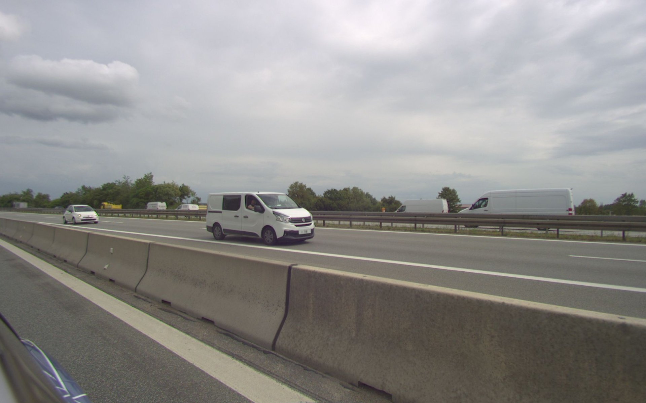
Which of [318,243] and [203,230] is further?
[203,230]

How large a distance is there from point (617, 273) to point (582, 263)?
1232 millimetres

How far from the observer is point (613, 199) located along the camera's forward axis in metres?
18.8

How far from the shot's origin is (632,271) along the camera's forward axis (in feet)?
22.6

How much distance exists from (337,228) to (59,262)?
1392cm

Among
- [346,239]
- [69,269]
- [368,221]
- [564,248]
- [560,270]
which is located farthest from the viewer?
[368,221]

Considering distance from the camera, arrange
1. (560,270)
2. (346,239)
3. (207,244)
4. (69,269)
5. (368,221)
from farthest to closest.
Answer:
(368,221) → (346,239) → (207,244) → (69,269) → (560,270)

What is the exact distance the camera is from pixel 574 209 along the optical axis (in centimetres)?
1982

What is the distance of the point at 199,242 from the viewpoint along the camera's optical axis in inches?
521

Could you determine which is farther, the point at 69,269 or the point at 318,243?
the point at 318,243

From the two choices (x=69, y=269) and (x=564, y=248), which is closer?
(x=69, y=269)

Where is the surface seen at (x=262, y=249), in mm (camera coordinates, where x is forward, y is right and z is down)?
(11149, -1855, 1572)

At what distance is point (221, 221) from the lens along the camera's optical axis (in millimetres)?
13493

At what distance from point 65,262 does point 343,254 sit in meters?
7.31

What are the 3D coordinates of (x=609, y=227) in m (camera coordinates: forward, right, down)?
(12.32, 10.70, 0.95)

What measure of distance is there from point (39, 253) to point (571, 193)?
1014 inches

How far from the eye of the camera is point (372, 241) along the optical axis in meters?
12.7

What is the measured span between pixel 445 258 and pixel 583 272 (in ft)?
9.34

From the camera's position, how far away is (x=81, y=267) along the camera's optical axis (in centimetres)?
760

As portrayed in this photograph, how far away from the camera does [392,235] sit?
1534 centimetres

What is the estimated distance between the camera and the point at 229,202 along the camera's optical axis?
13.2 meters

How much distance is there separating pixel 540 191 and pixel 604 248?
38.5 feet

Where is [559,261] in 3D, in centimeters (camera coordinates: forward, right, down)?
(831, 597, 148)
